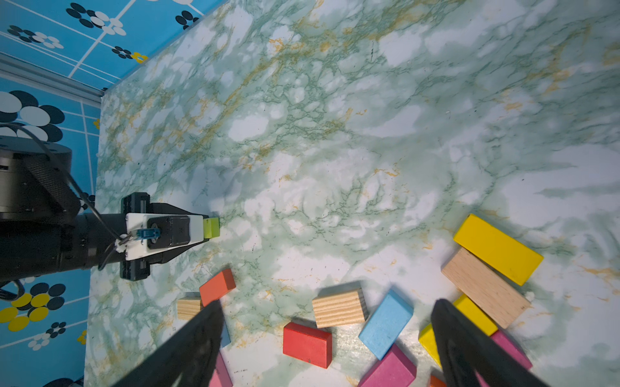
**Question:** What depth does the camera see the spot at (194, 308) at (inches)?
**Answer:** 12.9 inches

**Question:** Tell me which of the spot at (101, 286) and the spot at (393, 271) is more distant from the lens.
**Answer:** The spot at (101, 286)

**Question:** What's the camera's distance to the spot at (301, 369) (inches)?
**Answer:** 10.2 inches

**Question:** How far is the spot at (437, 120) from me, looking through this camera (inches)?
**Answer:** 8.9 inches

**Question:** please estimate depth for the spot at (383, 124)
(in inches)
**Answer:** 9.8 inches

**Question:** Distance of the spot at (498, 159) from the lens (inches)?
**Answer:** 7.9 inches

